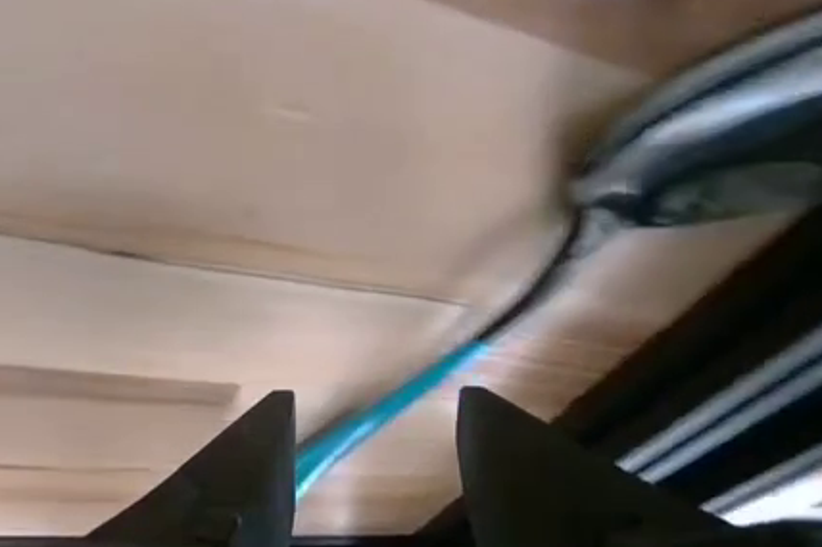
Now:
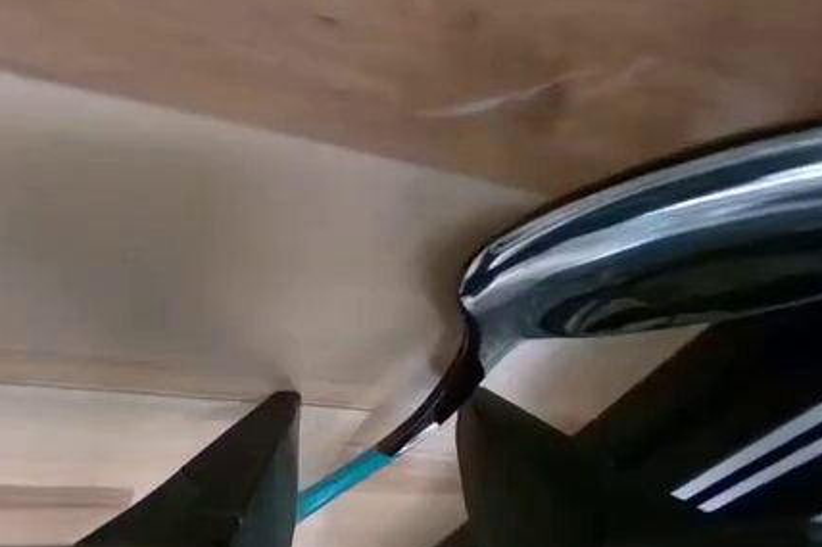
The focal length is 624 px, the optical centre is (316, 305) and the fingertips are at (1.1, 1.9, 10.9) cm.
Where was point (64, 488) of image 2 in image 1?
[178, 382]
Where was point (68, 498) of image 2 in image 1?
[180, 393]
